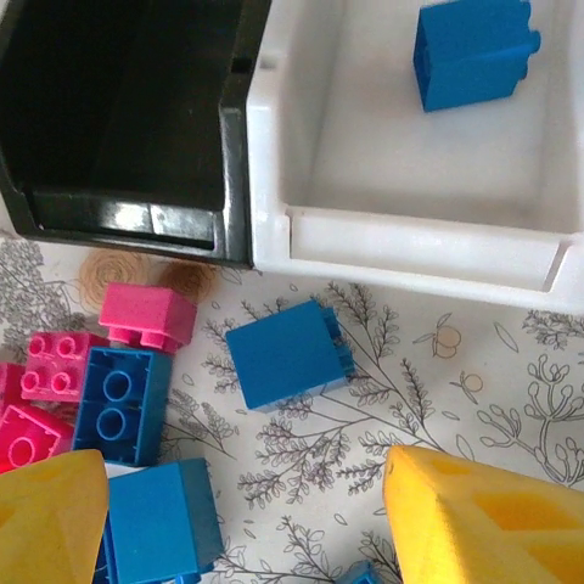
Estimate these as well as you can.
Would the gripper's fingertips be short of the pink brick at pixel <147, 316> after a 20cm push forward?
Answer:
no
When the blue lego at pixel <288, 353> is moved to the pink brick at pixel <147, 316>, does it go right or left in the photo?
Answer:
left
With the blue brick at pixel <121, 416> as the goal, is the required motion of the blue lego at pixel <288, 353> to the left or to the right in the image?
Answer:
left
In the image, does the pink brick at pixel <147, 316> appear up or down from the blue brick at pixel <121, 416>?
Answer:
up
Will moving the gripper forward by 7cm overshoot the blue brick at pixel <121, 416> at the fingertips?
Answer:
no
